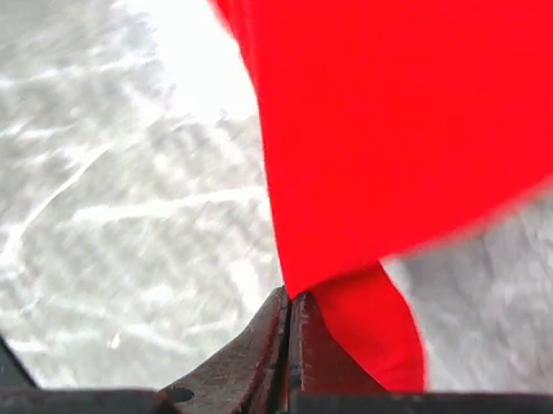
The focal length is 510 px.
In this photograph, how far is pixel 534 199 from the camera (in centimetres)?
24.0

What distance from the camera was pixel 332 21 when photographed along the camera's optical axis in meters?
0.238

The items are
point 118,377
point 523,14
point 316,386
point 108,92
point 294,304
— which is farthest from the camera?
point 118,377

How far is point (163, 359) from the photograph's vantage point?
1.035 feet

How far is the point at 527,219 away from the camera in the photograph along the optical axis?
0.796 feet

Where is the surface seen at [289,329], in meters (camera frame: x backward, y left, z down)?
(-0.111, -0.003, 0.027)

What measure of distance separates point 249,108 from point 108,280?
13.7 centimetres

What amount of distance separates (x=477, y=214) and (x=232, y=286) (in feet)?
0.456

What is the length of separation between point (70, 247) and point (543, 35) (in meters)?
0.277

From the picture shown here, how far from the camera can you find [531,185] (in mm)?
235

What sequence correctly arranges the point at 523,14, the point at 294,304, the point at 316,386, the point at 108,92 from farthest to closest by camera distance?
the point at 108,92
the point at 523,14
the point at 294,304
the point at 316,386

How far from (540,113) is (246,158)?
5.69 inches

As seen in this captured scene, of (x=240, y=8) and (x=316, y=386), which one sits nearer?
(x=316, y=386)

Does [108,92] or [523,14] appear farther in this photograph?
[108,92]

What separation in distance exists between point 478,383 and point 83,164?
0.830 feet

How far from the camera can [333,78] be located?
24.5 cm

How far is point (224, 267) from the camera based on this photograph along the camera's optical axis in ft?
0.952

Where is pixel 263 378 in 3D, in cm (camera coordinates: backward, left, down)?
(-8.4, 0.2, 2.9)

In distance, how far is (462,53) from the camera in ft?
0.752

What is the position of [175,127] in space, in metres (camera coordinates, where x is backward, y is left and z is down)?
(-0.278, 0.053, -0.042)

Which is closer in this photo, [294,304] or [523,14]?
[294,304]

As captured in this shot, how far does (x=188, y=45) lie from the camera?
26.6cm

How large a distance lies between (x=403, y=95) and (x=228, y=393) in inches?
7.70
